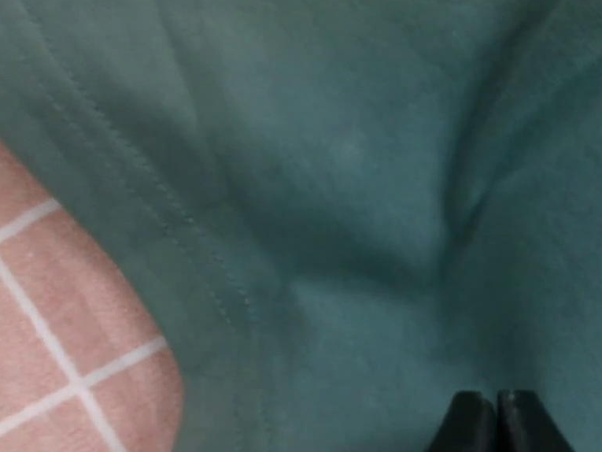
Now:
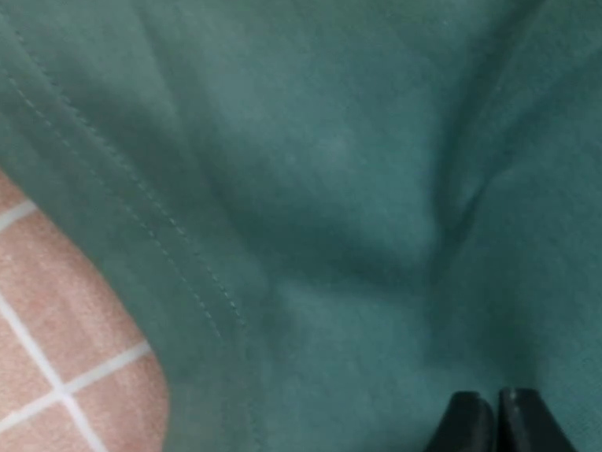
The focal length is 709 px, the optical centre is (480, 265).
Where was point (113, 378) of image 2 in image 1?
[128, 373]
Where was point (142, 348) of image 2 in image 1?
[157, 343]
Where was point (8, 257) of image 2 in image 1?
[30, 253]
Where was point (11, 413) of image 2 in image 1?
[29, 405]
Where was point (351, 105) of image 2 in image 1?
[362, 111]
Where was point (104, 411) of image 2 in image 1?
[119, 404]
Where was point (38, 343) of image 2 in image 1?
[56, 338]
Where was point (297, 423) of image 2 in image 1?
[306, 417]
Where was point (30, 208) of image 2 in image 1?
[53, 206]
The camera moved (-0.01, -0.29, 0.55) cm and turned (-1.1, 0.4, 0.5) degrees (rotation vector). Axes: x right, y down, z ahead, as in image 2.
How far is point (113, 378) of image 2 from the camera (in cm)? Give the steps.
Same point in image 1: (128, 373)
Lens distortion: small
Corrected for the turn = (128, 373) rotated by (1.1, -0.4, -0.5) degrees = (124, 363)
Parallax in y = 363 - 378 = -15 px
Pixels from centre = 363 - 265 = 98 px
Depth = (focal length * move down - pixels from centre * move ahead) / parallax = (709 * (-0.29) - 98 * 0.55) / (-15) = (-205.61 - 53.9) / (-15) = -259.51 / (-15) = 17.3 cm
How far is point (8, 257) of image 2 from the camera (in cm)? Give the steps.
Same point in image 1: (30, 253)
Lens distortion: small
Corrected for the turn = (30, 253) rotated by (1.1, -0.4, -0.5) degrees = (23, 243)
Parallax in x = 23 - 8 = 15 px
Pixels from centre = 23 - 480 = -457 px
Depth = (focal length * move right - pixels from centre * move ahead) / parallax = (709 * (-0.01) - (-457) * 0.55) / 15 = (-7.09 - (-251.35)) / 15 = 244.26 / 15 = 16.3 cm
